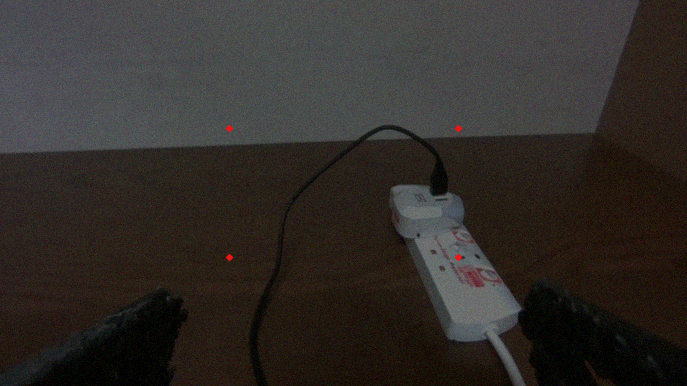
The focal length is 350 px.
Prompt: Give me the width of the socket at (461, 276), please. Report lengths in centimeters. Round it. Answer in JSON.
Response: {"value_cm": 6}

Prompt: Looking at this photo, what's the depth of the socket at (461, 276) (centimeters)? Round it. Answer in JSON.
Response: {"value_cm": 30}

